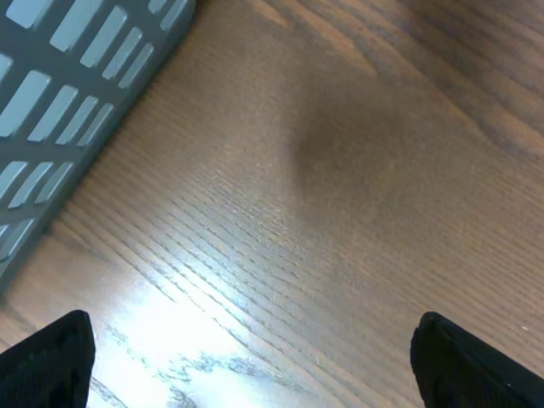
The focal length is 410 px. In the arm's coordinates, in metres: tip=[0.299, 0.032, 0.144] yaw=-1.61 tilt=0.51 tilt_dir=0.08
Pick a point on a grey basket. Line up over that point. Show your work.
Grey basket: at (5, 51)
Where the gripper would land: (264, 257)
Gap right in the picture ≈ -0.071 m
Gap up in the picture ≈ 0.075 m
Picture right, in the arm's axes = (cos(yaw), sin(yaw)) = (cos(-1.61), sin(-1.61)) = (-0.039, -0.999)
Picture up, in the arm's axes = (-sin(yaw), cos(yaw)) = (0.999, -0.039)
Move = gap right × picture right + gap up × picture up = -0.071 × (-0.039, -0.999) + 0.075 × (0.999, -0.039) = (0.078, 0.068) m
New position = tip + move = (0.299, 0.032) + (0.078, 0.068) = (0.377, 0.100) m
Length of the move = √(0.078² + 0.068²) = 0.103 m
Lined up before the move (within 0.02 m)? 0.103 ≥ 0.02, so no
